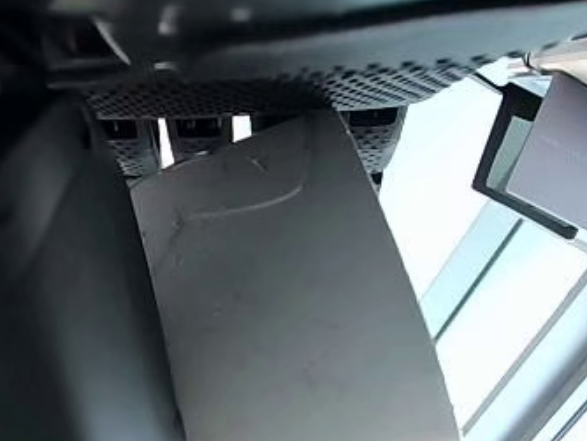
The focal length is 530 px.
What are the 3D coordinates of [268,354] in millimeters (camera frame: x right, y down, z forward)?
(-4, 22, 87)

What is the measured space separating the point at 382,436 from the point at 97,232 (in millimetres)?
54

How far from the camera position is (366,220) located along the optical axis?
3.77 inches

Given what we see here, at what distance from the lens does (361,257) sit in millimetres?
93

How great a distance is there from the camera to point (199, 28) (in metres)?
0.054

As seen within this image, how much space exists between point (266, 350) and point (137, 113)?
4.9cm

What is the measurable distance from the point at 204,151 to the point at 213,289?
0.035m

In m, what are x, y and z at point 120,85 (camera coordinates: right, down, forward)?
(-0.025, -0.020, 0.078)

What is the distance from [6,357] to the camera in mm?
45

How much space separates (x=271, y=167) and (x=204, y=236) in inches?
0.73

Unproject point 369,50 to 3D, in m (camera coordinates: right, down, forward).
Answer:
(0.009, -0.020, 0.066)

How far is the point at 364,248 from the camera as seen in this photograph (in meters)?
0.094

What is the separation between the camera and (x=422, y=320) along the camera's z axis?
0.087 meters

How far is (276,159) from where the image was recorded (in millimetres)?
103

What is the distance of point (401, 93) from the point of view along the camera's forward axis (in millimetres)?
97

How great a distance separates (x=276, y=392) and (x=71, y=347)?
0.044 meters

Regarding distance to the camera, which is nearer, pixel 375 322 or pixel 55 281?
pixel 55 281

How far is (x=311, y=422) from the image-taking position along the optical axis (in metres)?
0.084

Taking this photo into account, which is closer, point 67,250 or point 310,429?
point 67,250

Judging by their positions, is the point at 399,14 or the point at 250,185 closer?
the point at 399,14
